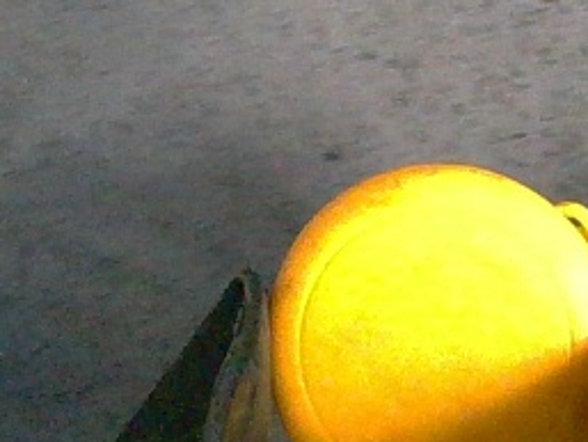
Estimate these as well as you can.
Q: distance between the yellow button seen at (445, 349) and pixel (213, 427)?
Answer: 1.0 inches or so.
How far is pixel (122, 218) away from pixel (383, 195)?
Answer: Straight line: 6.7 inches.
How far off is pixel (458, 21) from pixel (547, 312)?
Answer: I'd say 6.8 inches.
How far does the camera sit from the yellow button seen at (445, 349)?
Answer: Depth: 3.5 inches.
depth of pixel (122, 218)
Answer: The depth is 10.0 inches.
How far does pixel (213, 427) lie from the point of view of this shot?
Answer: Somewhere near 3.0 inches.
